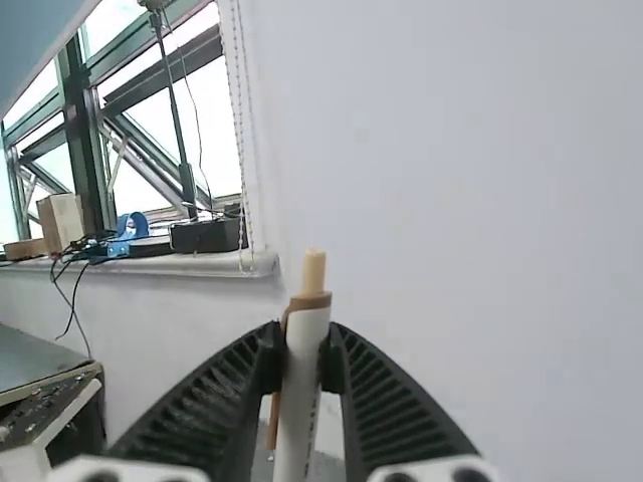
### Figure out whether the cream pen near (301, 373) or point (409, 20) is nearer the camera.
The cream pen near (301, 373), I think.

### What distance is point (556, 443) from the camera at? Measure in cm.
I'd say 39.8 cm.

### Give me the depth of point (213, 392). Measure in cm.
I'd estimate 9.6 cm.

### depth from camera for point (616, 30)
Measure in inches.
About 13.1 in.

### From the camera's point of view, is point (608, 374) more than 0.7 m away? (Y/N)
N

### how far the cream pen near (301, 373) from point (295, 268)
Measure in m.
Straight line: 0.482 m.

